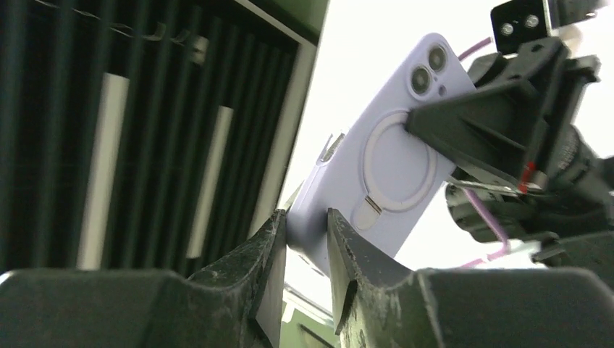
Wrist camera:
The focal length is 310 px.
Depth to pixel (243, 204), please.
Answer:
I'd estimate 2.69 m.
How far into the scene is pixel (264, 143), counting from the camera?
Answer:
Estimated at 2.65 m.
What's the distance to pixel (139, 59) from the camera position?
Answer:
It's about 1.58 m away.
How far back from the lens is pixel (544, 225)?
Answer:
Estimated at 0.27 m.
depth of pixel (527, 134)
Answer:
That's 0.19 m.
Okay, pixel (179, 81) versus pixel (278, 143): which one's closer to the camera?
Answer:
Pretty sure it's pixel (179, 81).
